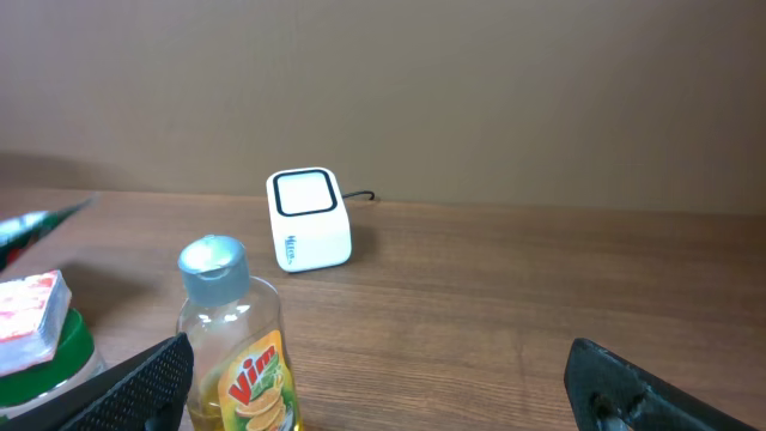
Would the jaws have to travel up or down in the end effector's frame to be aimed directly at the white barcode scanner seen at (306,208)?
down
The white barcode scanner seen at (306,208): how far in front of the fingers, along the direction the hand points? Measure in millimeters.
353 mm
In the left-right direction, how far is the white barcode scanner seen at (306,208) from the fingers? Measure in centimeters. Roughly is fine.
9 cm to the left
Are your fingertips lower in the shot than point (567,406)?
no
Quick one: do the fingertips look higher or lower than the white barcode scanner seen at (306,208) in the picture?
lower
